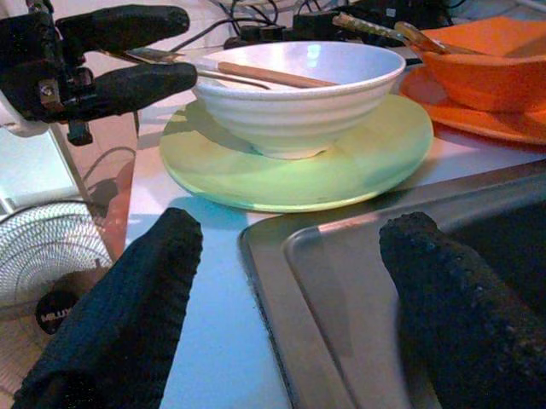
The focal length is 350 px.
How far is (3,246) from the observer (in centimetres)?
70.9

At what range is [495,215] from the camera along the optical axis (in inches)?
8.06

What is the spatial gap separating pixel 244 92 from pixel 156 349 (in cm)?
14.8

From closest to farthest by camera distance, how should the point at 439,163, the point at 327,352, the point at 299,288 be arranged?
1. the point at 327,352
2. the point at 299,288
3. the point at 439,163

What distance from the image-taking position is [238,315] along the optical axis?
15.2cm

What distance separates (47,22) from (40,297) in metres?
0.706

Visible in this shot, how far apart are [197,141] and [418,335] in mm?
238

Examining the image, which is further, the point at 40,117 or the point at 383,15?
the point at 383,15

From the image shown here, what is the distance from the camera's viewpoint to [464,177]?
0.229 meters

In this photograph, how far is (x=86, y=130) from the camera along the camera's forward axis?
22.3cm

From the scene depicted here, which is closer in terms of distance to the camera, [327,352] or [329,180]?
[327,352]

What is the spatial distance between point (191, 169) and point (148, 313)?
0.190 metres

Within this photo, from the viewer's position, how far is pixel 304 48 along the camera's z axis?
0.300 metres

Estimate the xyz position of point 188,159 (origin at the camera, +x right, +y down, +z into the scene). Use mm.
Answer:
(-64, -31, 259)

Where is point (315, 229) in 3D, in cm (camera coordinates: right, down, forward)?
(2.4, 1.6, 19.3)

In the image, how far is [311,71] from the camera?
29.6cm

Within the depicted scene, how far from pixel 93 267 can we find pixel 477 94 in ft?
2.571

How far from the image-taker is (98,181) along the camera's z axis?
2.649ft

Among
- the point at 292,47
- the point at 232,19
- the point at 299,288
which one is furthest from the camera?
the point at 232,19

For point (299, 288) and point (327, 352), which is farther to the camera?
point (299, 288)

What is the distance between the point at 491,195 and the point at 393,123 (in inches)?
3.64

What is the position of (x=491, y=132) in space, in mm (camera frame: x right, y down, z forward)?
(164, -51, 255)

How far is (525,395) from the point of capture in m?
0.054
